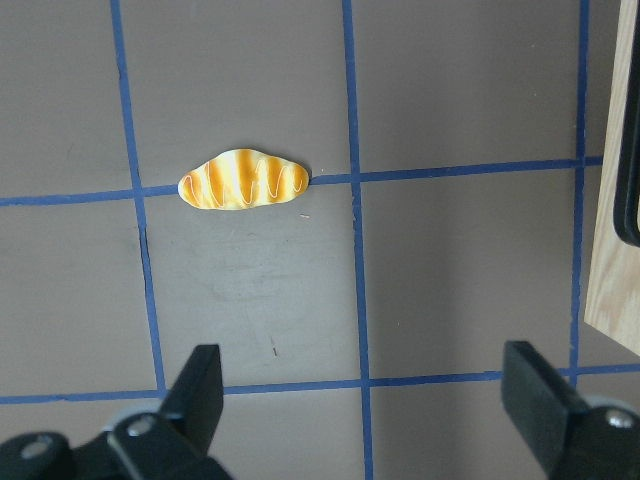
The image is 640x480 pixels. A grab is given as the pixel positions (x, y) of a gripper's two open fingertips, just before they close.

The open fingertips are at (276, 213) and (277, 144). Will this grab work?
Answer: Yes

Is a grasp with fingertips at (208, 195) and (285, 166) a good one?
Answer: No

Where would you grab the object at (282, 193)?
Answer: [[240, 139], [249, 216]]

